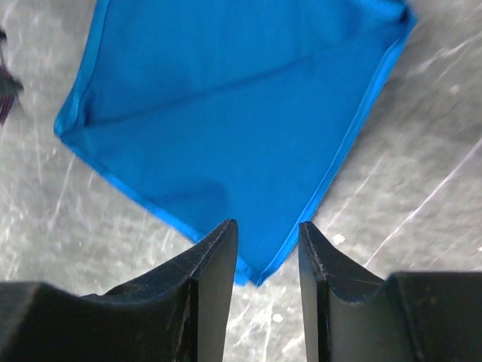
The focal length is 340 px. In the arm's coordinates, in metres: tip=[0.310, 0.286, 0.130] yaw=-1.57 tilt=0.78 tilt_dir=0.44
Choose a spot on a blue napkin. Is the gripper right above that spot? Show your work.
Blue napkin: at (227, 85)
Where the gripper would land: (334, 183)
Offset right in the picture ≈ -0.086 m
Offset up in the picture ≈ 0.073 m
Picture right, in the arm's axes = (cos(yaw), sin(yaw)) = (cos(-1.57), sin(-1.57)) = (0.001, -1.000)
Picture up, in the arm's axes = (-sin(yaw), cos(yaw)) = (1.000, 0.001)
Move = offset right × picture right + offset up × picture up = -0.086 × (0.001, -1.000) + 0.073 × (1.000, 0.001) = (0.073, 0.086) m
Target = tip + move = (0.310, 0.286) + (0.073, 0.086) = (0.383, 0.372) m
Distance to move = √(0.073² + 0.086²) = 0.113 m
Lined up (within 0.02 m)? 0.113 ≥ 0.02, so no
